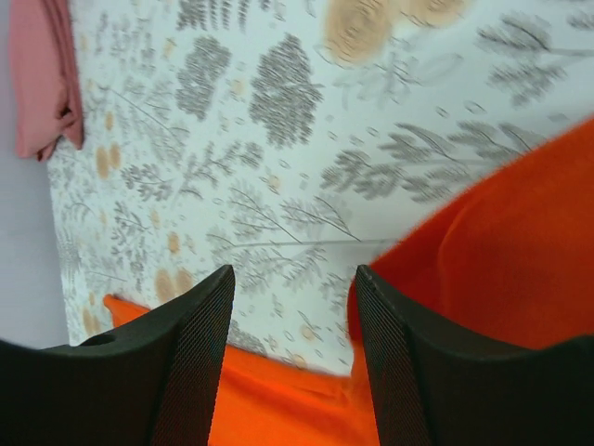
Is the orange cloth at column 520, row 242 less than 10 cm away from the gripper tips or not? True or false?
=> True.
